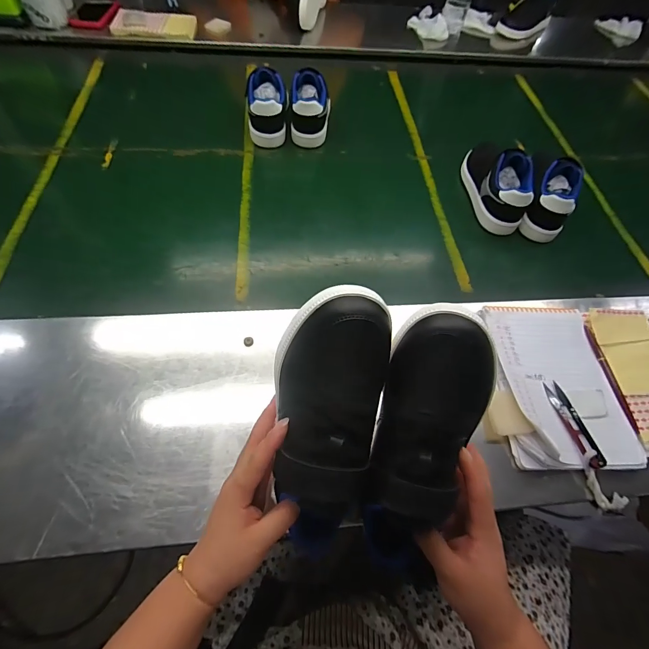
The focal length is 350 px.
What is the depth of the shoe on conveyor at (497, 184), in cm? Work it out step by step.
Endpoints: (496, 145), (496, 235)
Real size ≈ 16.2 cm
Size in pixels = 235 - 145 = 90 px
Distance = focal length * real size / size in pixels = 350 * 16.2 / 90 = 63.0 cm
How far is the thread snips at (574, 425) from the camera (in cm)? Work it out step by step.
Endpoints: (546, 384), (598, 468)
Real size ≈ 11.8 cm
Size in pixels = sqrt((598 - 546)^2 + (468 - 384)^2) = 99 px
Distance = focal length * real size / size in pixels = 350 * 11.8 / 99 = 41.7 cm
